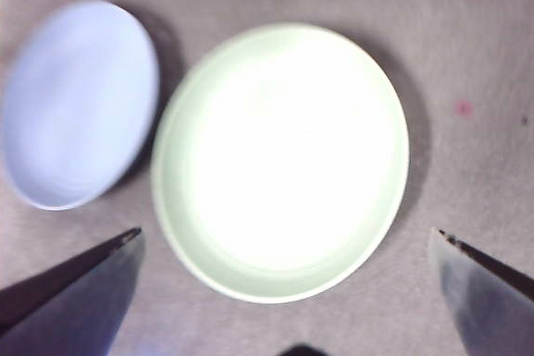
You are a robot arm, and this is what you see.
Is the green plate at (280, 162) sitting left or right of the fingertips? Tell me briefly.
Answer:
Left!
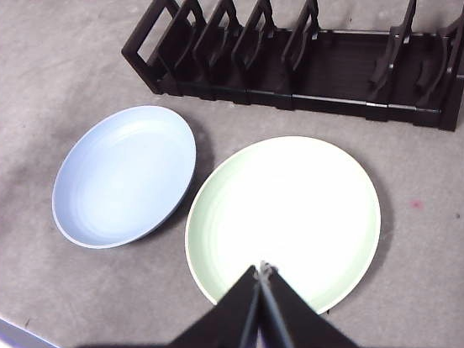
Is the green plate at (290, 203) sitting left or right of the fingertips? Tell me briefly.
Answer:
Right!
